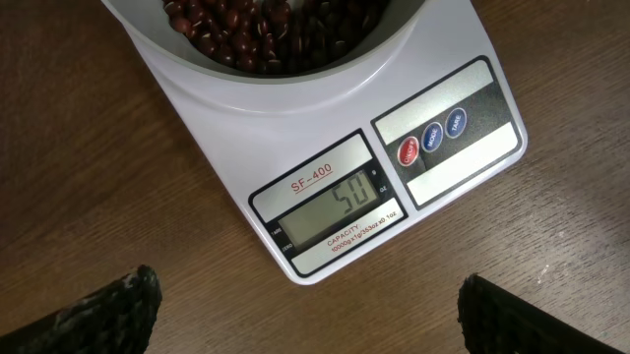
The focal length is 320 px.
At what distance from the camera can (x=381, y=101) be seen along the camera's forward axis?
16.0 cm

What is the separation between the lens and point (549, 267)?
199 millimetres

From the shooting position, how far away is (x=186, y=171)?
7.15 inches

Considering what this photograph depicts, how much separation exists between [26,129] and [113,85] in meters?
0.055

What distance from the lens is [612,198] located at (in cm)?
19.6

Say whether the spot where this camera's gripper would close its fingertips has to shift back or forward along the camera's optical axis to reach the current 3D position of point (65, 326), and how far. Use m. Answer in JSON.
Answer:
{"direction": "back", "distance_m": 0.034}

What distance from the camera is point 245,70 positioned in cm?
14.0

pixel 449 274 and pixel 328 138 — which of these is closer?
pixel 328 138

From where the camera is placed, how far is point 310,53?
0.465 feet

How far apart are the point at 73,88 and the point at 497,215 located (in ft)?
0.839

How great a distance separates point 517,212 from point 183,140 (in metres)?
0.203

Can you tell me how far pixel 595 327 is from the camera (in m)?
0.205

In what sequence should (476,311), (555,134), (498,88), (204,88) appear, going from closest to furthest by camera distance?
(476,311) → (204,88) → (498,88) → (555,134)

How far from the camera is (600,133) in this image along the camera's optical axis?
192mm

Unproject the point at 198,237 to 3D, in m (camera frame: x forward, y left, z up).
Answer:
(0.186, 0.068, -0.035)

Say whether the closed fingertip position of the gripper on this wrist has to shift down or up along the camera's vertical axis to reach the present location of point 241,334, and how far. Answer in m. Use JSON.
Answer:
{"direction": "down", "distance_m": 0.062}

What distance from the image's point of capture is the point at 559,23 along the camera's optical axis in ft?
0.603

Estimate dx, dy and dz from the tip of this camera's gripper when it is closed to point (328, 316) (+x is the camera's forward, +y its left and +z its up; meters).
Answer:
(0.099, -0.009, -0.051)

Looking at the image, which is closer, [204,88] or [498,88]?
[204,88]

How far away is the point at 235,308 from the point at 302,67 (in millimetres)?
143

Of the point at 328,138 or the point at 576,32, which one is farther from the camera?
the point at 576,32

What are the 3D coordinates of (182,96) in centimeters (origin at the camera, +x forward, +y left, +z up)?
(15.3, 6.4, 3.9)

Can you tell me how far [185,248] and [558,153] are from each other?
0.755 feet

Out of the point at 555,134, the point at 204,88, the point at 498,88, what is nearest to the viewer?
the point at 204,88

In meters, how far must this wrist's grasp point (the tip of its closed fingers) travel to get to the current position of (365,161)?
0.086

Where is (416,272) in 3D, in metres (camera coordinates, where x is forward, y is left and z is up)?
(0.195, -0.062, -0.058)

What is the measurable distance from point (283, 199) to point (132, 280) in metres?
0.089
